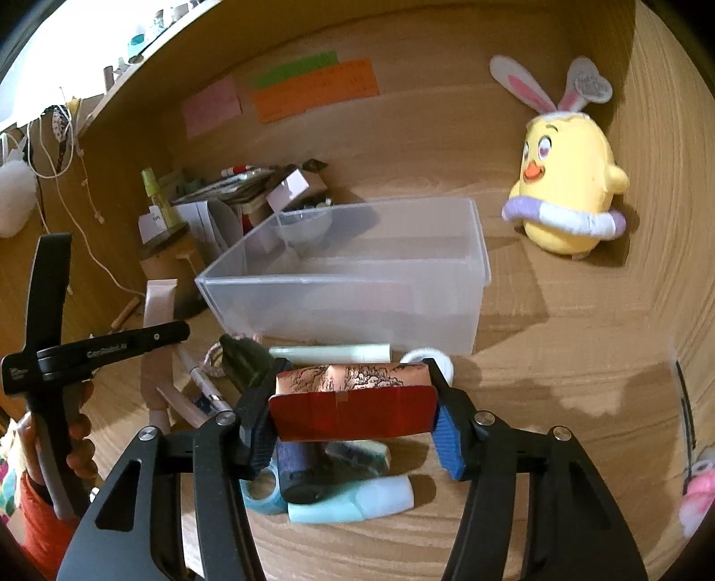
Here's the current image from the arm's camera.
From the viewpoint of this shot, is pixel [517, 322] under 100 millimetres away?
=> nope
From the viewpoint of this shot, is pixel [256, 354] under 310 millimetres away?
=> yep
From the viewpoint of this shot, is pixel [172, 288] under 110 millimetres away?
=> nope
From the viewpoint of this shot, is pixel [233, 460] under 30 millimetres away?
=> nope
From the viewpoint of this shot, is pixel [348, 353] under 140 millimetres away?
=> nope
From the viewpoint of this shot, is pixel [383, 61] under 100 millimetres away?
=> nope
